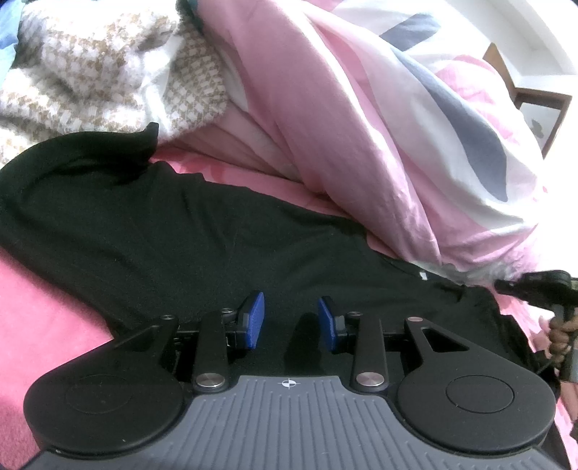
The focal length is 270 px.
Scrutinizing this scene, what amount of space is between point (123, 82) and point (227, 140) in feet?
0.450

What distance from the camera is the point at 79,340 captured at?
74 mm

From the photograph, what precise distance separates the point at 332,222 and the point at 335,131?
0.082 m

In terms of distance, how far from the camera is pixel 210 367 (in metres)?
0.067

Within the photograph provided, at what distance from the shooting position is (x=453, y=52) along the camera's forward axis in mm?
216

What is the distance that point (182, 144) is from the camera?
24.0cm

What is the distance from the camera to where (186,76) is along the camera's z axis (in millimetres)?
195

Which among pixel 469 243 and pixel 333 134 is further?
pixel 469 243

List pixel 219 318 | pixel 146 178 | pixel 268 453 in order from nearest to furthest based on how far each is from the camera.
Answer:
pixel 268 453, pixel 219 318, pixel 146 178

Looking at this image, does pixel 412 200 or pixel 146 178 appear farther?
pixel 412 200

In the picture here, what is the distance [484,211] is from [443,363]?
313 millimetres

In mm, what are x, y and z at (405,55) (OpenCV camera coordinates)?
(108, -170, 196)

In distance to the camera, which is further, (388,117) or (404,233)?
(404,233)

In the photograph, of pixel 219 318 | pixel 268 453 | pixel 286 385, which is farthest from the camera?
pixel 219 318

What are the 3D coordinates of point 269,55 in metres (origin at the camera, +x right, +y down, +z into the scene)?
(-0.016, -0.145, 0.183)

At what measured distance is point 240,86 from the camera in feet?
0.711

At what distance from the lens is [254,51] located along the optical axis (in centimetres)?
18.3

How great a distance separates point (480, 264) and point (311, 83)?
1.067ft

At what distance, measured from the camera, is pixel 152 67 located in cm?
14.2

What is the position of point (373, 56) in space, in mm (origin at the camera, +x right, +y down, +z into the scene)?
(75, -160, 195)

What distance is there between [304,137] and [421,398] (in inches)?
8.77

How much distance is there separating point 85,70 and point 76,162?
5.3 centimetres

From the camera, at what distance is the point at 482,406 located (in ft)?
0.139
